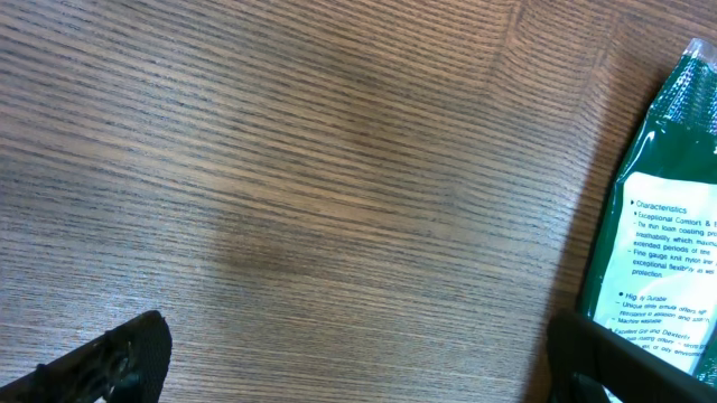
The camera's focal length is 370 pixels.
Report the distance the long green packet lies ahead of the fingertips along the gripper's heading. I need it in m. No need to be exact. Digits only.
0.04
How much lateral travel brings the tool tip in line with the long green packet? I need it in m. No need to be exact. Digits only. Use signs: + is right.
+0.11
